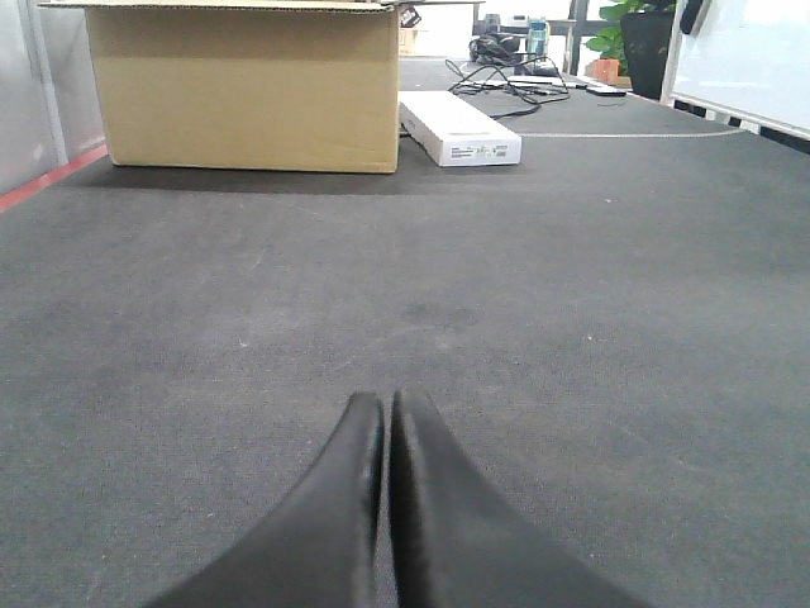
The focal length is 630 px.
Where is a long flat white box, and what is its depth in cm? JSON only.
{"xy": [458, 126], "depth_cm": 113.9}
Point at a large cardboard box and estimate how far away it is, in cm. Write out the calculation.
Location: (247, 88)
Edge pixels: (96, 86), (398, 86)
Apparent size = 398 - 96 = 302 px
True size ~ 45.1 cm
Depth = focal length * true size / apparent size = 630 * 45.1 / 302 = 94.1 cm
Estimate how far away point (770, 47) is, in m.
1.319
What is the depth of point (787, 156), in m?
1.140
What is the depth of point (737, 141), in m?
1.259
